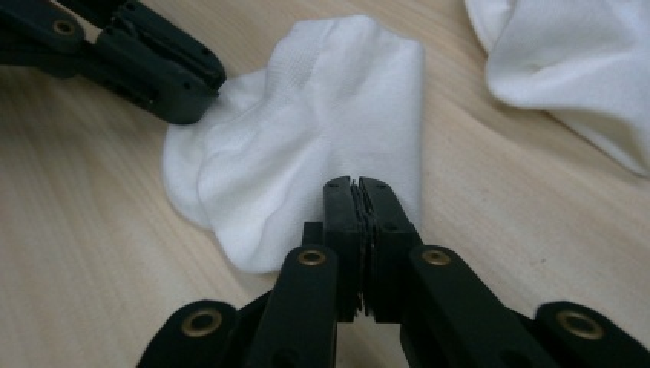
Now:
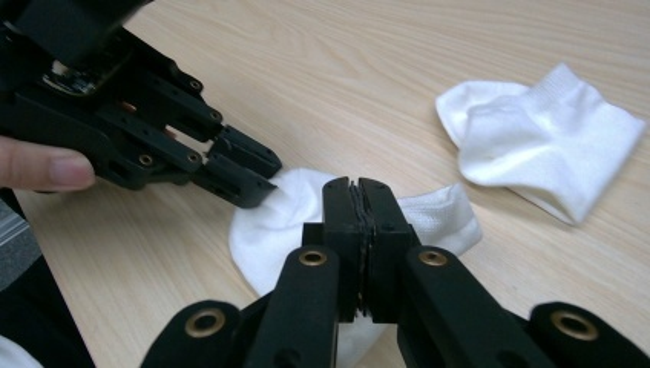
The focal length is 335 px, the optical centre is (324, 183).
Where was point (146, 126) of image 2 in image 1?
out of view
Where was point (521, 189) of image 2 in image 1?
[575, 116]
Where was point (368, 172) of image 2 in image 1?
[352, 81]
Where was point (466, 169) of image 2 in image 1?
[496, 82]
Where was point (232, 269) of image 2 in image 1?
[150, 207]
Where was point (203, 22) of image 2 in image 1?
out of view
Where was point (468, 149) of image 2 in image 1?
[505, 49]
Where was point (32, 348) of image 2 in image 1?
out of view
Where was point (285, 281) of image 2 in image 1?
on the gripper
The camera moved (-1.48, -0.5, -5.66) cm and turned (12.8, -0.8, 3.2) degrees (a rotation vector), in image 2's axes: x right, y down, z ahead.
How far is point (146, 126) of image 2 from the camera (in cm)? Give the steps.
Match in image 1: out of view, so can't triangulate
Depth ≈ 15.6 cm
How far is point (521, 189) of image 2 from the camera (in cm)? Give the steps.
Match in image 1: (575, 116)
Lens distortion: small
Corrected for the turn = (575, 116) rotated by (-12.8, 0.8, -3.2) degrees = (574, 178)
Parallax in x = 574 - 521 = 53 px
Pixels from centre = 574 - 324 = 250 px
Depth = (focal length · move right - pixels from centre · move ahead) / parallax = (335 · (-1.48) - 250 · (-5.66)) / 53 = (-495.8 - (-1415)) / 53 = 919.2 / 53 = 17.3 cm
